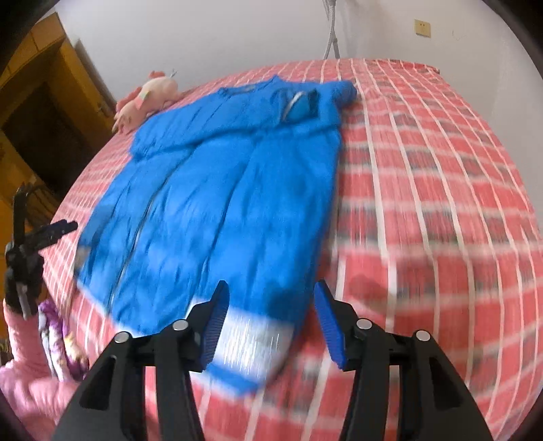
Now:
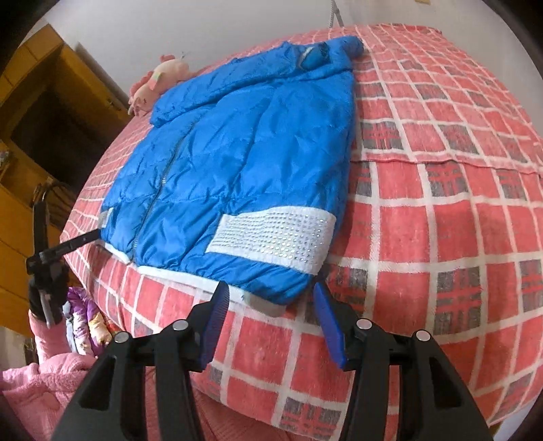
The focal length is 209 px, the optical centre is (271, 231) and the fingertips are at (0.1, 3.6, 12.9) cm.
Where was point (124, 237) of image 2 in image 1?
[100, 291]
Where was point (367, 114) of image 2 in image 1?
[347, 191]
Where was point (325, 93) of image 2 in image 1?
[306, 164]
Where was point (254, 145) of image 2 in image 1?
[224, 227]
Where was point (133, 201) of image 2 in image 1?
[108, 254]
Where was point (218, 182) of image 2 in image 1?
[187, 266]
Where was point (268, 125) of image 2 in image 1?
[240, 203]
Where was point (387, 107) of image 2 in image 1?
[370, 183]
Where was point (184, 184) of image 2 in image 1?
[156, 253]
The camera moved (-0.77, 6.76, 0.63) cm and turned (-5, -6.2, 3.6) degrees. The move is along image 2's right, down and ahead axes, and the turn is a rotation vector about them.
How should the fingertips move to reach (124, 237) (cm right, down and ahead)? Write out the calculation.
Match in image 1: (100, 291)
Lens distortion: too large to triangulate
Estimated depth: about 22.1 cm
Right of the camera: about -19.0 cm
Down from the camera: about 0.8 cm
From the fingertips = (right, down, depth) - fingertips = (-19.0, 0.8, 22.1) - (0.1, 3.6, 12.9) = (-19.1, -2.8, 9.2) cm
Is that point where the fingertips would close? no
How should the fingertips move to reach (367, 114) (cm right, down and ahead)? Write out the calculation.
Match in image 1: (347, 191)
Lens distortion: too large to triangulate
Estimated depth: about 19.2 cm
Right of the camera: about 10.9 cm
Down from the camera: about -13.3 cm
From the fingertips = (right, down, depth) - fingertips = (10.9, -13.3, 19.2) - (0.1, 3.6, 12.9) = (10.8, -16.9, 6.3) cm
Is that point where the fingertips would close? no
